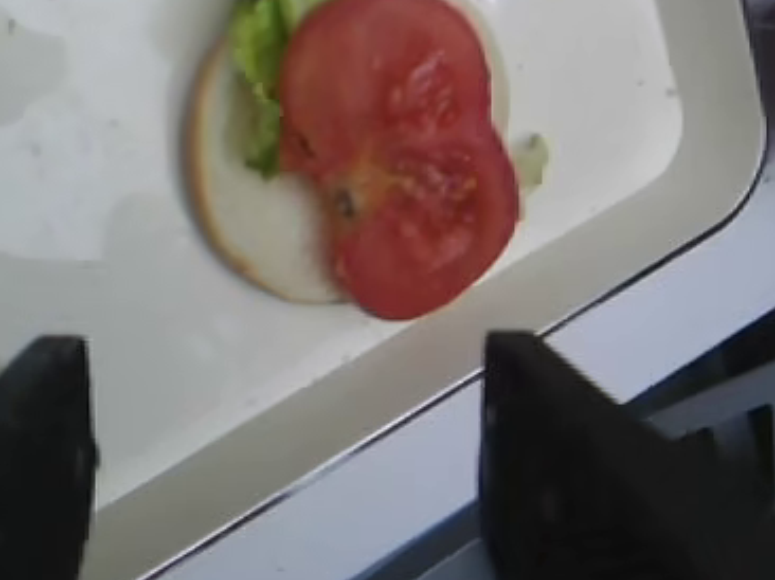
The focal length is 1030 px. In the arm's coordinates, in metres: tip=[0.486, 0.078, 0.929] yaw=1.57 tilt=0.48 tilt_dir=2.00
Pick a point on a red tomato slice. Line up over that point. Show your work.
Red tomato slice: at (386, 81)
Where the gripper would land: (24, 189)
Offset right in the picture: about 0.080 m
Offset up in the picture: about 0.025 m
Picture right, in the arm's axes = (cos(yaw), sin(yaw)) = (cos(1.57), sin(1.57)) = (0.001, 1.000)
Picture up, in the arm's axes = (-sin(yaw), cos(yaw)) = (-1.000, 0.001)
Move = offset right * picture right + offset up * picture up = 0.080 * (0.001, 1.000) + 0.025 * (-1.000, 0.001) = (-0.025, 0.080) m
Target = tip + move = (0.486, 0.078) + (-0.025, 0.080) = (0.461, 0.158) m
Distance to move = sqrt((-0.025)^2 + 0.080^2) = 0.084 m
Lined up already (within 0.02 m)? 0.084 >= 0.02, so no
